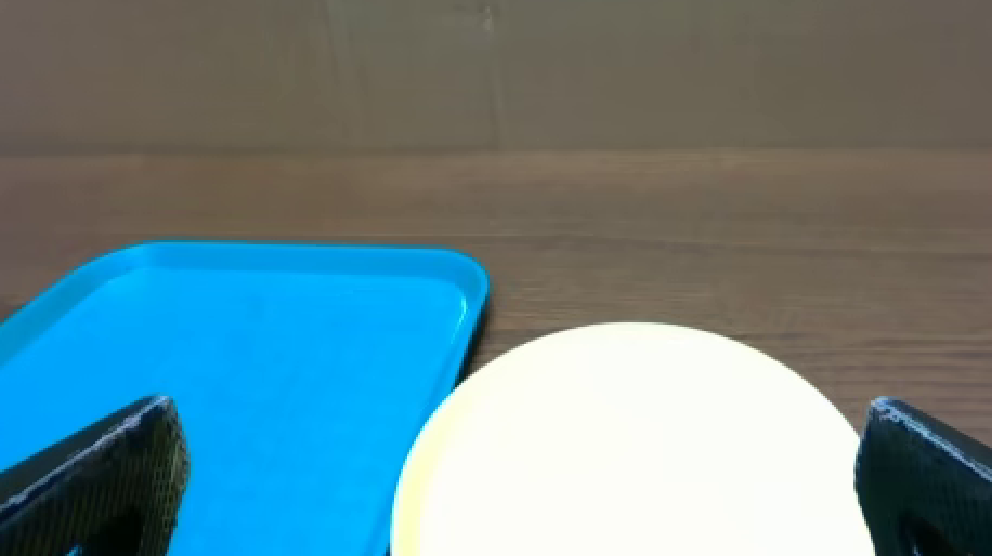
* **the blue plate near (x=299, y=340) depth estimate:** 41.9cm.
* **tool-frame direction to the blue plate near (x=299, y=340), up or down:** Down.
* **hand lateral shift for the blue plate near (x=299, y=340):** Left: 13.2cm.
